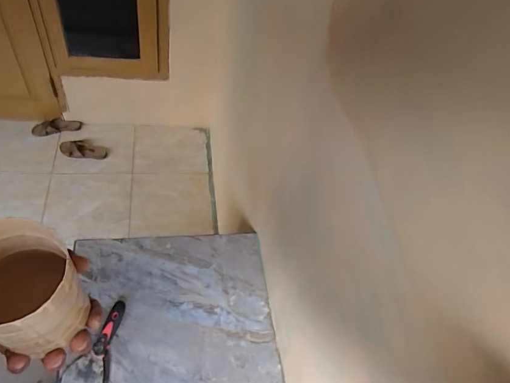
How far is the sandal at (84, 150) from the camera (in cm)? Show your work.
Endpoints: (59, 148), (109, 150)
Actual span ≈ 24.5 cm
Span in the image = √((109 - 59)² + (150 - 148)²) = 50 px
Focal length ≈ 390 px
Distance from the camera = focal length × actual span / span in the image = 390 × 24.5 / 50 = 191.1 cm
